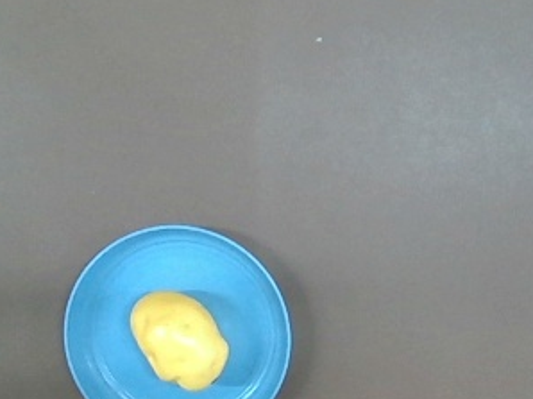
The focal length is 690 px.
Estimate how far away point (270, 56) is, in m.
0.584
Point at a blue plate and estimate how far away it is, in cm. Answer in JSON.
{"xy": [192, 260], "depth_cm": 60.8}
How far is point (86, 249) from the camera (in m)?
0.612
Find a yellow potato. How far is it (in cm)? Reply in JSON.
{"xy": [181, 340], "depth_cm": 57.0}
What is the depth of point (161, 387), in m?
0.626
